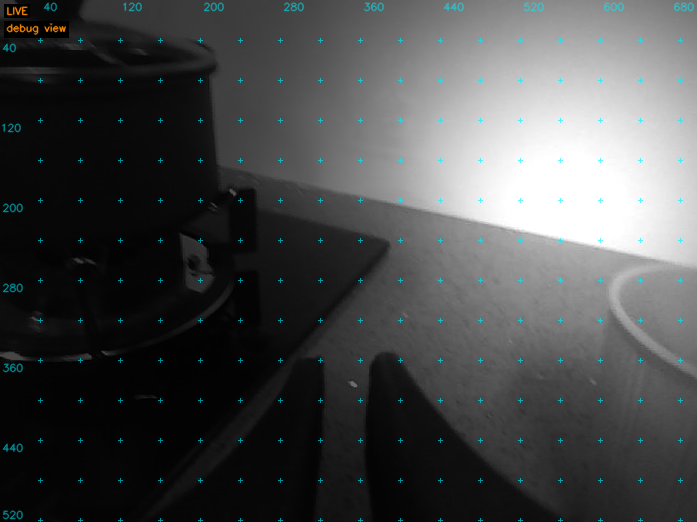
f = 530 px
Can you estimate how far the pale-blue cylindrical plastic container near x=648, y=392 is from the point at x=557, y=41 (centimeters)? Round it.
35 cm
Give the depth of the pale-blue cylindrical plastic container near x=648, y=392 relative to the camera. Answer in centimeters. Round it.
17 cm
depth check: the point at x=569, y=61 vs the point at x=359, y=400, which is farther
the point at x=569, y=61
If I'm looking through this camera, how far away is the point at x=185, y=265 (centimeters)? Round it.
37 cm
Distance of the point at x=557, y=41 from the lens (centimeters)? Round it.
44 cm
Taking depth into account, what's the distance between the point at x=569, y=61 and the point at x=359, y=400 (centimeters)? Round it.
33 cm
